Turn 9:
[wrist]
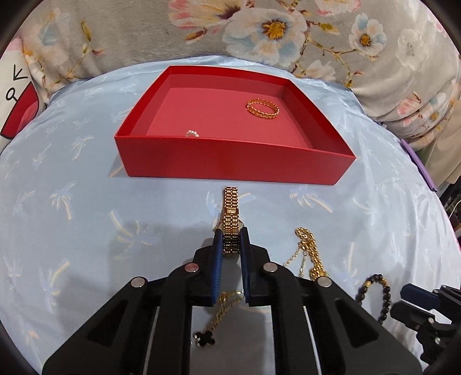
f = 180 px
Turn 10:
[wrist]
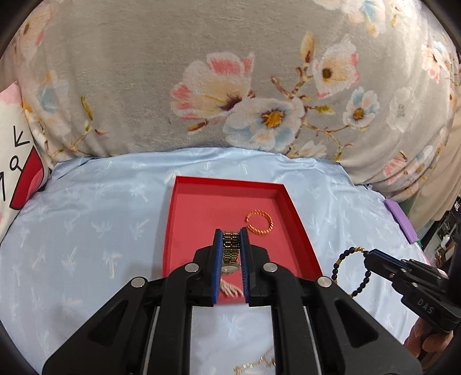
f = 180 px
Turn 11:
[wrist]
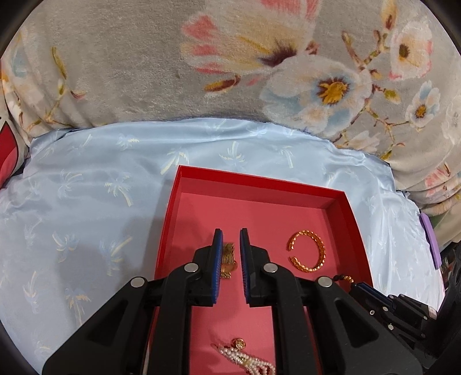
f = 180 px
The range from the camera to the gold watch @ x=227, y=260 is 180 millimetres.
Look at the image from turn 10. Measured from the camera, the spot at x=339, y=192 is 519 millimetres away.
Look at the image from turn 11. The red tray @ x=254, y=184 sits 223 millimetres from the camera.
